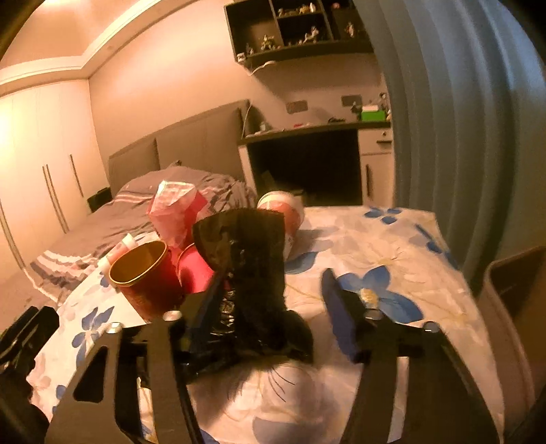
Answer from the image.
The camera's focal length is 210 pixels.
Query: How far does the camera sit from the black plastic bag @ x=253, y=270, in cm? A rough figure will do. Just the number.
Result: 12
Query: From where the camera stands, is the spot at pixel x=416, y=306 or the spot at pixel x=166, y=99 closer?
Result: spot at pixel x=416, y=306
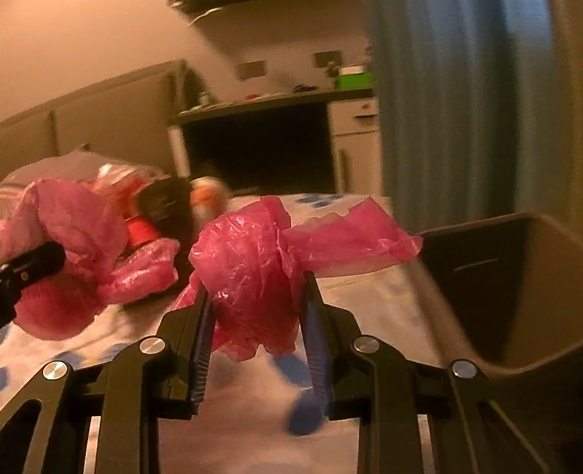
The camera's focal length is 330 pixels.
Query: How far does the camera sit from the black bag @ x=168, y=201, in cm? A rough figure will do. Just the number.
Result: 30
Query: From where the camera stands, is the brown trash bin @ x=526, y=282 or the spot at pixel x=267, y=427 closer?
Result: spot at pixel x=267, y=427
